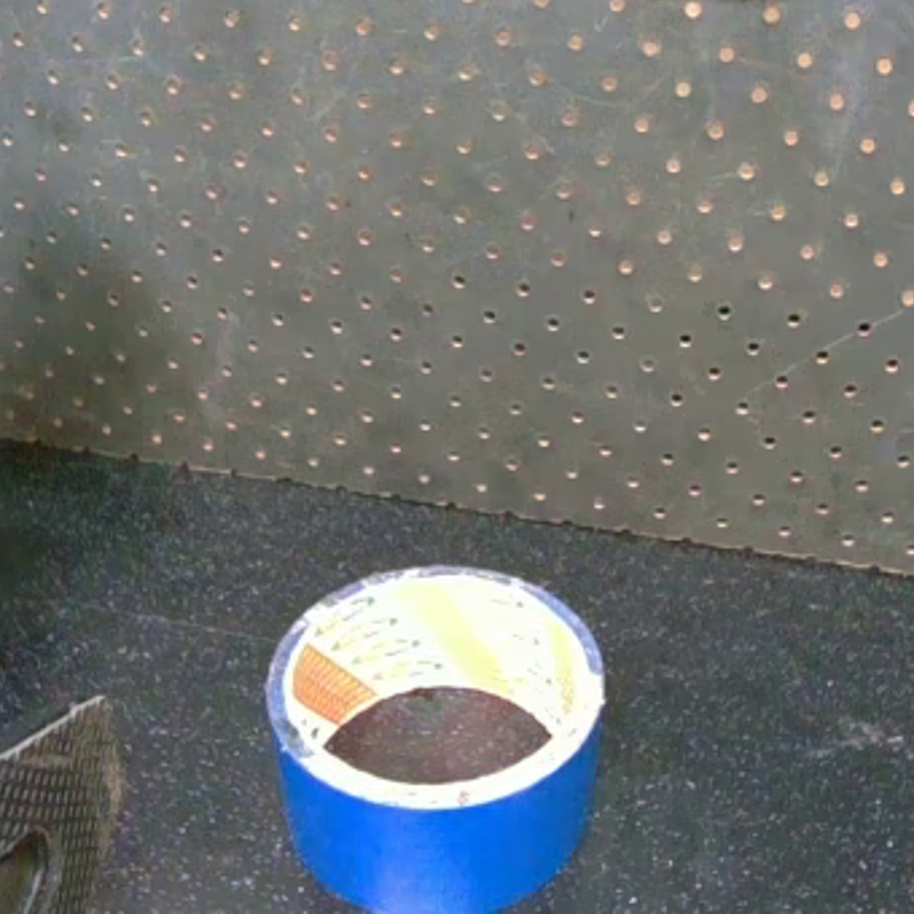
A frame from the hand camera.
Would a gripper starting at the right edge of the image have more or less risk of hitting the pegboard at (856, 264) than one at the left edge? more
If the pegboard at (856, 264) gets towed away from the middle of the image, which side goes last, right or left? left
